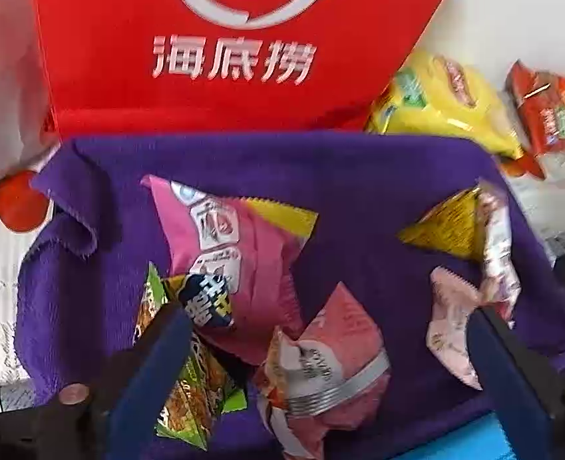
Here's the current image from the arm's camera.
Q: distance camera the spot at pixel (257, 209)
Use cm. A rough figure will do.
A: I'd estimate 22 cm.
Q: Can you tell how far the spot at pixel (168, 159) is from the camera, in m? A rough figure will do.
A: Maybe 0.25 m.
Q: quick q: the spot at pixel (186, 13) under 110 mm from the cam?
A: nope
